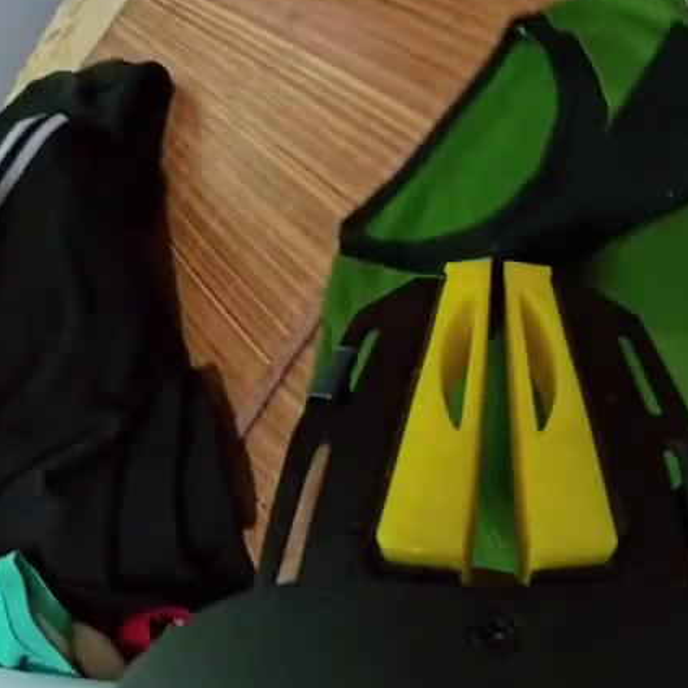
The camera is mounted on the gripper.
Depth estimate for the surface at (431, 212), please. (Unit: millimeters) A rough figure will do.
313
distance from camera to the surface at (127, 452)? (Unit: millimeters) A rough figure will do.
349
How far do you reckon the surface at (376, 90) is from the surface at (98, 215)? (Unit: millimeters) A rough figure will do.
256
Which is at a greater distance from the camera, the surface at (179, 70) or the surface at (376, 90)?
surface at (179, 70)
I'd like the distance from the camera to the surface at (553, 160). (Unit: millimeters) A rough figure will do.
270
